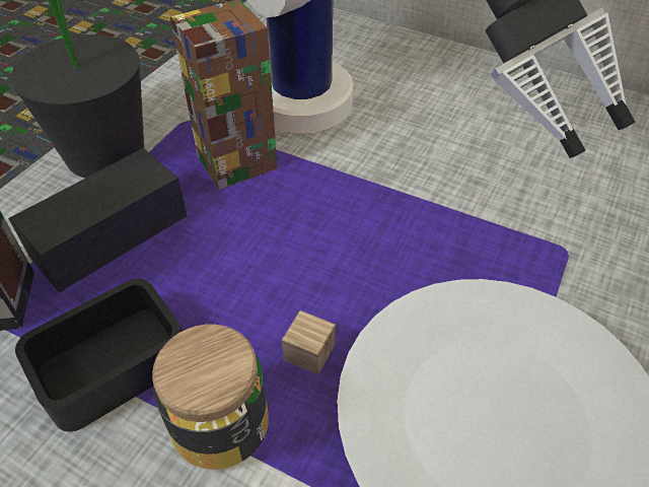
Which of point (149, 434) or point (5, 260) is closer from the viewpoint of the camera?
point (149, 434)

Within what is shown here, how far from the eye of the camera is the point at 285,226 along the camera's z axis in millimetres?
676

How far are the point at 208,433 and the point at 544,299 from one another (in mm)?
332

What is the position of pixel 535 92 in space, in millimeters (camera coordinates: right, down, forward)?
(287, -205, 843)

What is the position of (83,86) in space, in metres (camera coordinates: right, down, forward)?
(-0.249, -0.162, 0.642)

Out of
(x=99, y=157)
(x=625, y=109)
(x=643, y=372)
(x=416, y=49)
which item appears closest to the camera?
(x=625, y=109)

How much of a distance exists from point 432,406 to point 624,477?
0.508 ft

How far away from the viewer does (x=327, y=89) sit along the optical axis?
0.784 m

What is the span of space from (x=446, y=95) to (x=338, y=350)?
42.7 cm

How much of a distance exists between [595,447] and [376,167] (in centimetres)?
38.2

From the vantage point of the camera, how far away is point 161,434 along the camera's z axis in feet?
1.701

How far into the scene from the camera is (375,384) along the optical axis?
1.756 feet

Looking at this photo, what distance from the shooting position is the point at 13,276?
0.580 m

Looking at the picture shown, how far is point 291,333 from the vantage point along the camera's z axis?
54.3 centimetres

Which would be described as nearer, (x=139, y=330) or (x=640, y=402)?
(x=640, y=402)

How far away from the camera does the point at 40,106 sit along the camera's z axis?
0.630 m

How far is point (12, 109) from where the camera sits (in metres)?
1.844
